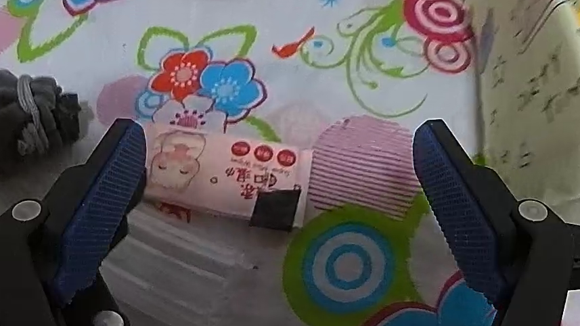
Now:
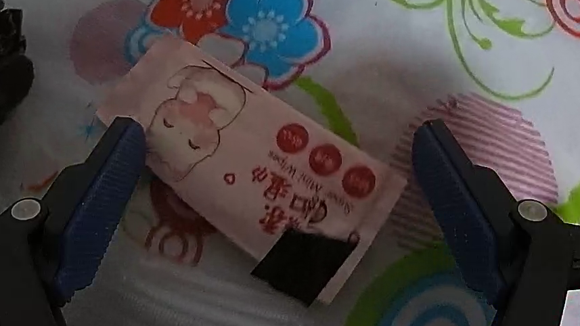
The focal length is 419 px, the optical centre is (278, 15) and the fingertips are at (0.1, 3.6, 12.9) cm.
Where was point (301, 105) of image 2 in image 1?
[246, 132]
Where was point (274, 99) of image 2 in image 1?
[225, 135]
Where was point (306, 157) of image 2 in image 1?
[252, 155]
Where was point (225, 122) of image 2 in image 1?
[197, 154]
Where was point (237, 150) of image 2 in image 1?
[210, 164]
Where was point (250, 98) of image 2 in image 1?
[208, 139]
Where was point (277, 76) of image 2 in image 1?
[233, 116]
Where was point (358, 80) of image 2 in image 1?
[285, 113]
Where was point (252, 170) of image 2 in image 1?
[225, 171]
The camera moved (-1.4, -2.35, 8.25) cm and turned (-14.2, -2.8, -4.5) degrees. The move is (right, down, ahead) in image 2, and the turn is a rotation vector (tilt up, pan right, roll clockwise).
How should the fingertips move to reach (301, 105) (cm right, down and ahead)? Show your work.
In image 1: (246, 132)
Lens distortion: small
Without the rotation = (246, 132) rotated by (14.2, 2.8, 4.5) degrees = (263, 23)
Parallax in y = 23 - 105 = -82 px
Pixels from centre = 23 - 15 = 8 px
Depth = (focal length * move down - pixels from centre * move ahead) / parallax = (419 * (-2.35) - 8 * 8.25) / (-82) = (-984.65 - 66) / (-82) = -1050.65 / (-82) = 12.8 cm
Right of the camera = (x - centre x) * depth / focal length = (301 - 278) * 12.8 / 419 = 0.7 cm
Down from the camera = (y - centre y) * depth / focal length = (105 - 15) * 12.8 / 419 = 2.7 cm
Offset = (right, down, depth) - fingertips = (0.7, 2.7, 12.8) - (0.1, 3.6, 12.9) = (0.6, -0.9, -0.1) cm
Is that point where the fingertips would close? yes
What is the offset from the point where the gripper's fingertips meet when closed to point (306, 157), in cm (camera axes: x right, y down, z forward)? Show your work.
In image 1: (252, 155)
Lens distortion: small
Without the rotation = (252, 155) rotated by (14.2, 2.8, 4.5) degrees = (267, 45)
Parallax in y = 45 - 157 = -112 px
Pixels from centre = 45 - 15 = 30 px
Depth = (focal length * move down - pixels from centre * move ahead) / parallax = (419 * (-2.35) - 30 * 8.25) / (-112) = (-984.65 - 247.5) / (-112) = -1232.15 / (-112) = 11.0 cm
Right of the camera: about 0.8 cm
Down from the camera: about 3.9 cm
Offset = (right, down, depth) - fingertips = (0.8, 3.9, 11.0) - (0.1, 3.6, 12.9) = (0.7, 0.3, -1.9) cm
Is that point where the fingertips would close? yes
